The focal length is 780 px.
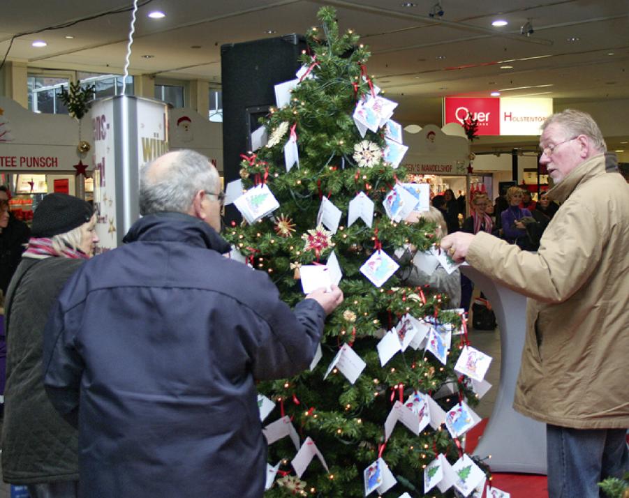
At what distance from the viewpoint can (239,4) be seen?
952cm

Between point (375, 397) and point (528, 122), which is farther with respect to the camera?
point (528, 122)

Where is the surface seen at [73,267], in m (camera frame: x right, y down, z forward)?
(-0.75, 0.06, 2.40)

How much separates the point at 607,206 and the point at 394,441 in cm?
104

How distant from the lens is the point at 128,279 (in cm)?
160

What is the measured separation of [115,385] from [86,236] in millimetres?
1074

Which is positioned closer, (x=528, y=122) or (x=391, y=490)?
(x=391, y=490)

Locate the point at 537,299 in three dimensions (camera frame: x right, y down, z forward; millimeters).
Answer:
(653, 148, 2275)

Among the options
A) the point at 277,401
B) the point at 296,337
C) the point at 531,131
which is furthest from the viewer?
the point at 531,131

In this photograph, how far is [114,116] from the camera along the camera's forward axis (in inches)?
90.0

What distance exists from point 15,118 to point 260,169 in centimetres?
752

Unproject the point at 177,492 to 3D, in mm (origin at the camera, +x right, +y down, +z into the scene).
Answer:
(-276, 492, 1566)

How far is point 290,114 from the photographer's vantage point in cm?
260

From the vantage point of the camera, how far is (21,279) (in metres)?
2.46

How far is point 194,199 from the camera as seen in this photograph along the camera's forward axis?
1.72 metres

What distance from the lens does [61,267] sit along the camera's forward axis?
2395 mm

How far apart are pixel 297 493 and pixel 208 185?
1.28 metres

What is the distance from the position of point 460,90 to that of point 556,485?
15565 millimetres

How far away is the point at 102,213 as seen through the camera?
2.34 m

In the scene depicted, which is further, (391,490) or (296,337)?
(391,490)

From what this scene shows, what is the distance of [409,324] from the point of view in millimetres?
2619

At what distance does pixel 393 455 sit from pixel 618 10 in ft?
29.7

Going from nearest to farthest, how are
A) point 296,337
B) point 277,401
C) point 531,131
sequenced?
point 296,337 < point 277,401 < point 531,131
